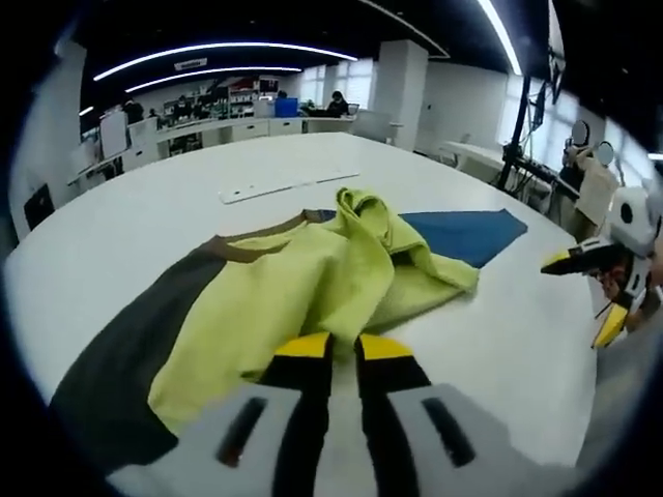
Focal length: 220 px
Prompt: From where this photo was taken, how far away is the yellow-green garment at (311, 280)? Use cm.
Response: 15 cm.

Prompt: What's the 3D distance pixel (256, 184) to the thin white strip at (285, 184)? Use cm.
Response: 6 cm.

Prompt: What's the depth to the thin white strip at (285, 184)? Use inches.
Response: 15 in.

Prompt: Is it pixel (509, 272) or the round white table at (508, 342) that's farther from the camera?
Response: Pixel (509, 272).

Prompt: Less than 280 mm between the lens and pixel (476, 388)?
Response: Yep.

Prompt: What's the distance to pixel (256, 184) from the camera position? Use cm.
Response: 38 cm.

